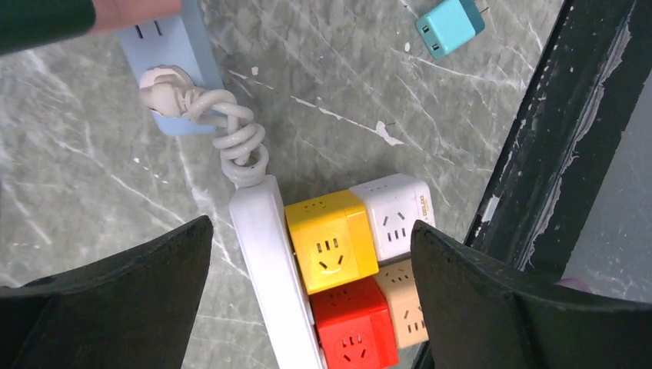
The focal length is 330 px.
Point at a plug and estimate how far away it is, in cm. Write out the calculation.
Location: (327, 219)
Edge pixels: (320, 197), (345, 283)
Apparent span = sqrt((345 - 320)^2 + (283 - 197)^2) = 90 px
Physical span: about 7.0 cm
Distance from the camera = focal length * physical span / apparent span = 330 * 7.0 / 90 = 25.7 cm
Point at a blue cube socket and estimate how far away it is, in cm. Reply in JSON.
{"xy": [451, 23], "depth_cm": 28.8}
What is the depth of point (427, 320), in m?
0.125
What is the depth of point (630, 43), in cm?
34.3
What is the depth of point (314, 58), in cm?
29.8
